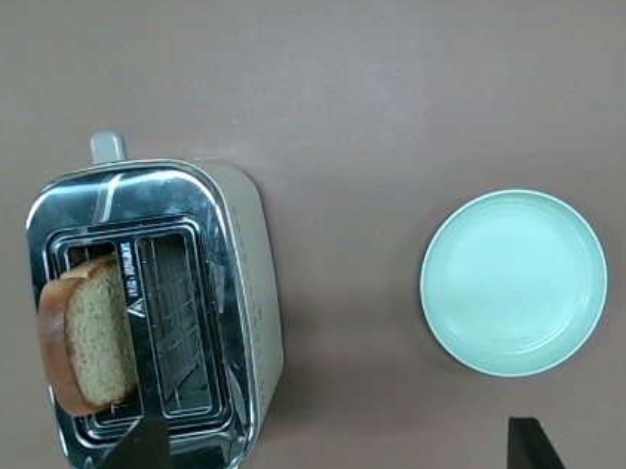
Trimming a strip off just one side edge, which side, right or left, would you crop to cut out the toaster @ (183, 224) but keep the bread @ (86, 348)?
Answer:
right
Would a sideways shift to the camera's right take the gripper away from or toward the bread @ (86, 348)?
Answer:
away from
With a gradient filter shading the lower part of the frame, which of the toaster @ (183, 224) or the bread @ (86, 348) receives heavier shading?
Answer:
the bread
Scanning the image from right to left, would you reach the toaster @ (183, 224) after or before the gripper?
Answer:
after
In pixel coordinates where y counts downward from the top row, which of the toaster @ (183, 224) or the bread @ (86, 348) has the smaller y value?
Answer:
the toaster
